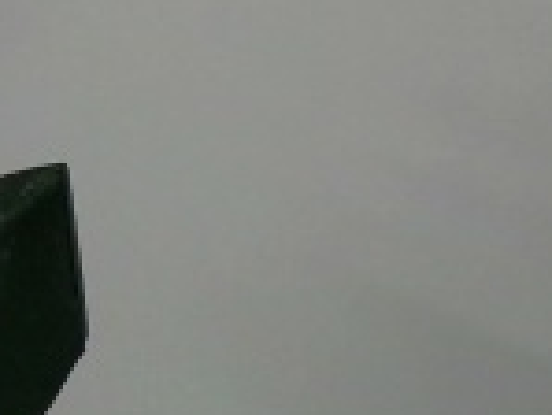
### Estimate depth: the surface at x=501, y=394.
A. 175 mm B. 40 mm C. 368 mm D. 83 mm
A

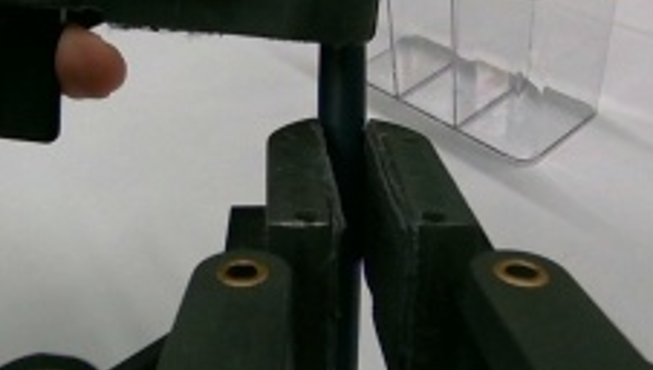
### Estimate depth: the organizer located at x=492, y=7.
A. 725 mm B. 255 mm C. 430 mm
B

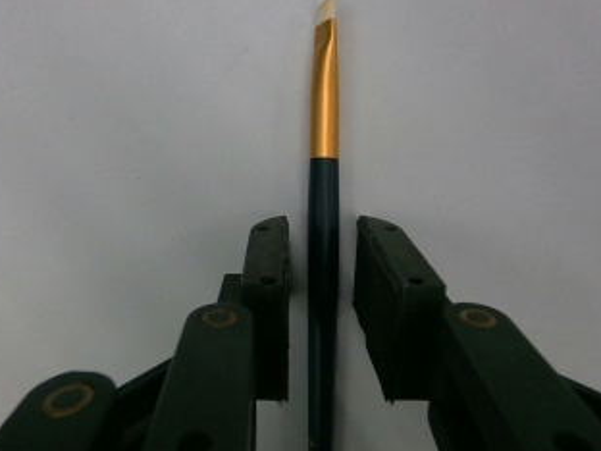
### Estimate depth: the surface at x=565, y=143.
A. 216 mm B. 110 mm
B

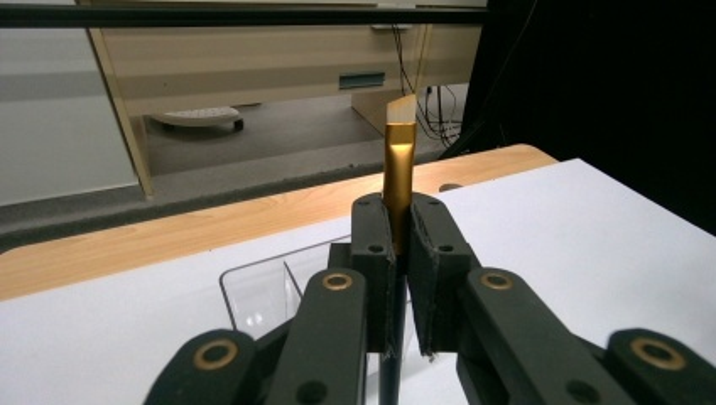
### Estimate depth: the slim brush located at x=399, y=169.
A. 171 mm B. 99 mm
B

